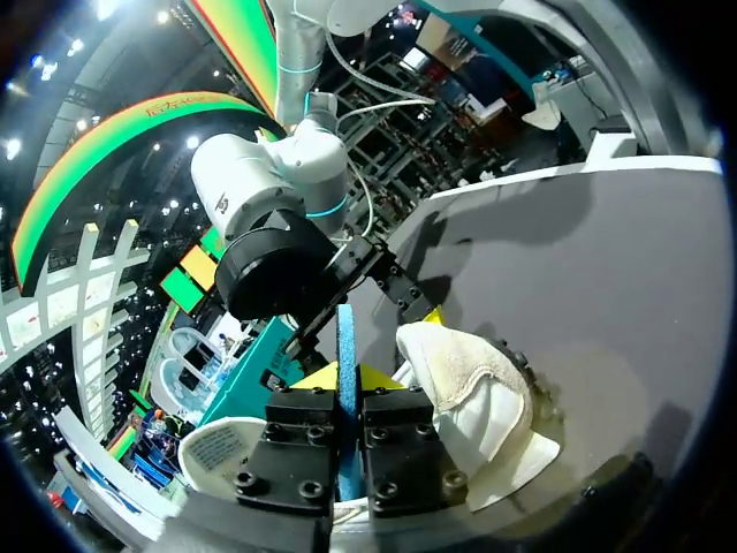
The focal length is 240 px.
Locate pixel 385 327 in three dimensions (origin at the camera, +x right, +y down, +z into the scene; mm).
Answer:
(43, 88, 406)

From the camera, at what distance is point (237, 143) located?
0.245m

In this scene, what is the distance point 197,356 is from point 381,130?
5.966 m

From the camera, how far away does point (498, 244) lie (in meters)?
0.294

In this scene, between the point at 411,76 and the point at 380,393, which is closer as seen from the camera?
the point at 380,393

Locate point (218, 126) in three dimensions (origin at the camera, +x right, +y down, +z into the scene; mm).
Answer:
(-3134, -3305, 3967)

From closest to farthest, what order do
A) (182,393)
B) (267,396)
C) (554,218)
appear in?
(554,218), (267,396), (182,393)

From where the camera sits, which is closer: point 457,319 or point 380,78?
point 457,319

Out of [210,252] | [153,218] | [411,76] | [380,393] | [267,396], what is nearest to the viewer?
[380,393]

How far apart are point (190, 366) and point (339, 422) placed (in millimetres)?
5986

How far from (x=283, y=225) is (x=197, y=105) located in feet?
17.333

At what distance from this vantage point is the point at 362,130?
203.0cm

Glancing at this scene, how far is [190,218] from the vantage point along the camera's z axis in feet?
17.831

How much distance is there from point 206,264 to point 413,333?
7.302 metres

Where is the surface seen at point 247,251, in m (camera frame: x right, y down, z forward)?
(-0.070, -0.015, 0.139)

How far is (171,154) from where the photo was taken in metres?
3.575

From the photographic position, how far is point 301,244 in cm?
16.3

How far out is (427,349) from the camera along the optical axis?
93 millimetres

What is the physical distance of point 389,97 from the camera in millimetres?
1953

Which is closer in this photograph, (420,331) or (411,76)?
(420,331)

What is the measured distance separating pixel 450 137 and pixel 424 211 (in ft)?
7.548

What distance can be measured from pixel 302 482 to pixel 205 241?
24.120 ft

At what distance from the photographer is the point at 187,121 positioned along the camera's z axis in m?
3.166
